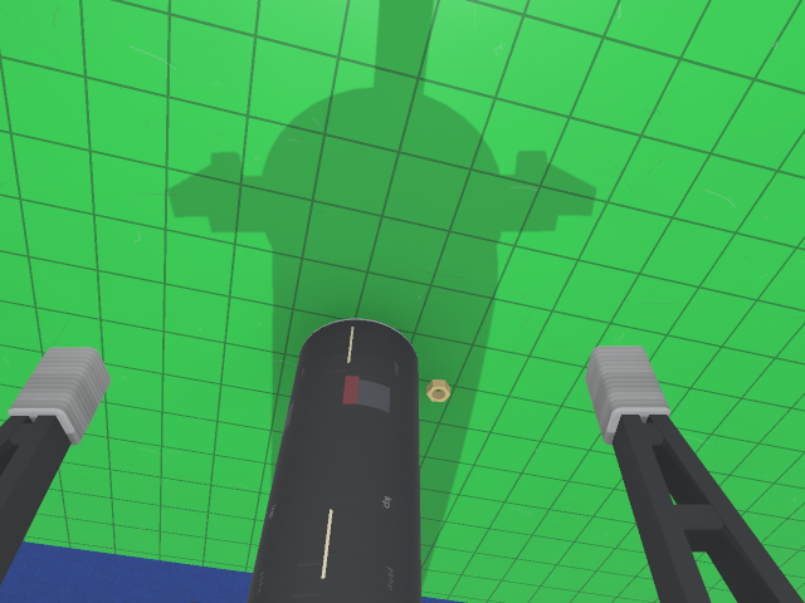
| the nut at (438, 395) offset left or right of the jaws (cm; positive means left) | -3 |
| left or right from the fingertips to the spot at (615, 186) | right |
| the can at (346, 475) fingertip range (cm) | 9 |
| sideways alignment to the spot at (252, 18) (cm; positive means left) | 4 |
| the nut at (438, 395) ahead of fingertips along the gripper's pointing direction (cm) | 11 |
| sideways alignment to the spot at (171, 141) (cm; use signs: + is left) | 7 |
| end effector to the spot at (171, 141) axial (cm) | 12 |
